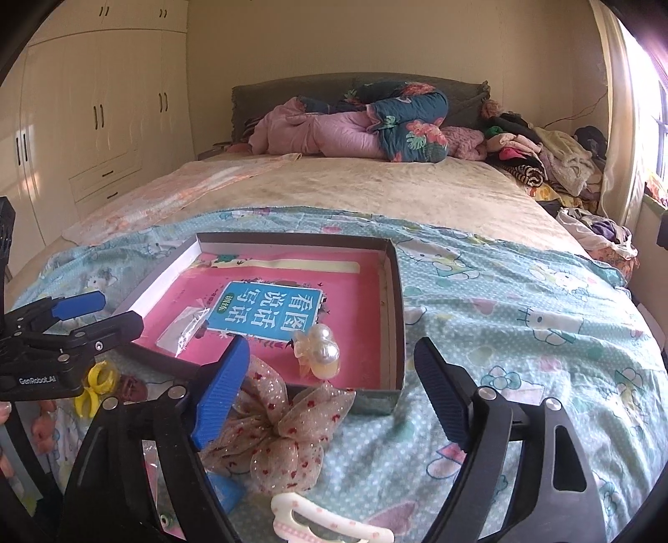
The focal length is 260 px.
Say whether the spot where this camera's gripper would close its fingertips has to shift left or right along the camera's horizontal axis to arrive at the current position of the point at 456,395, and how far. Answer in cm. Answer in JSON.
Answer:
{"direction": "right", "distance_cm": 4.2}

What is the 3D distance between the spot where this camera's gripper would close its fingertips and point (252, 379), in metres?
0.062

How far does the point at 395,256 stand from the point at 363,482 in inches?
9.40

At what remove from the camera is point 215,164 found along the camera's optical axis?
48.53 inches

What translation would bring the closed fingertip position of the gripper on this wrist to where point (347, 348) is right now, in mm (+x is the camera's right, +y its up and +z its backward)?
(13, -32, -101)

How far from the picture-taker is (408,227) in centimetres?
44.0

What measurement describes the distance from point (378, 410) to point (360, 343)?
7.7 cm

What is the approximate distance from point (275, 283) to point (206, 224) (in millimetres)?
273

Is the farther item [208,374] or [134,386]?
[134,386]

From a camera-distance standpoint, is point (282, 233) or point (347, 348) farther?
point (282, 233)

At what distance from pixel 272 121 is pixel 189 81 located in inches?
71.23

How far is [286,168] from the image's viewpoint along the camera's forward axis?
94.5 centimetres

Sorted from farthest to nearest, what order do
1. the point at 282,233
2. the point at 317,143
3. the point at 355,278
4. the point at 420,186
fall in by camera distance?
the point at 317,143 → the point at 420,186 → the point at 282,233 → the point at 355,278

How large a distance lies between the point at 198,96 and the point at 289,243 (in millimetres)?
2874

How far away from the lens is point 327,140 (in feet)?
3.619

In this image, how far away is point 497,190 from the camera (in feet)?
2.377

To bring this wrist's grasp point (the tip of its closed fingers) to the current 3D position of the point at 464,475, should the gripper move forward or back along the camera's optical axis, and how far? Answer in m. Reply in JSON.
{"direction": "back", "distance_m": 0.088}

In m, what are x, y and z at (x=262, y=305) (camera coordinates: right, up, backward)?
(-0.077, -0.034, -0.277)

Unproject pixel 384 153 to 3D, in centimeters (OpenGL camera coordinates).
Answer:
(24.2, 55.0, -106.6)

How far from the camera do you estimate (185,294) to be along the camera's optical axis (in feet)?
0.972

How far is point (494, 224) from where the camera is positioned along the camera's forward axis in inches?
19.22

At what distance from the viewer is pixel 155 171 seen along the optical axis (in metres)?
1.969

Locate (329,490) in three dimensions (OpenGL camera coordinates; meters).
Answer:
(-0.002, -0.139, -0.121)

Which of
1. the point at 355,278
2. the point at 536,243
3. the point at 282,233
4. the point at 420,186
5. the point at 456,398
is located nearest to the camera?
the point at 456,398

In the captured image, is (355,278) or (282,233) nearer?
(355,278)

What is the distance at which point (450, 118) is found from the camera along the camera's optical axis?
1469mm

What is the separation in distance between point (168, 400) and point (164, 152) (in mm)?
2869
